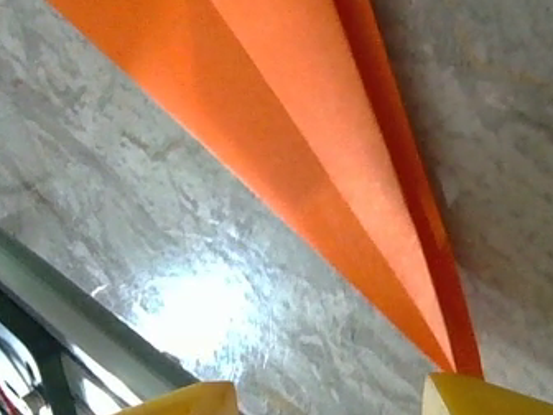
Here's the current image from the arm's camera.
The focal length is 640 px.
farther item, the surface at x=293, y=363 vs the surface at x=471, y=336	surface at x=293, y=363
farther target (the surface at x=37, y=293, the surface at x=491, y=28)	surface at x=37, y=293
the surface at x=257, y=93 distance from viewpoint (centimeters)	11.3
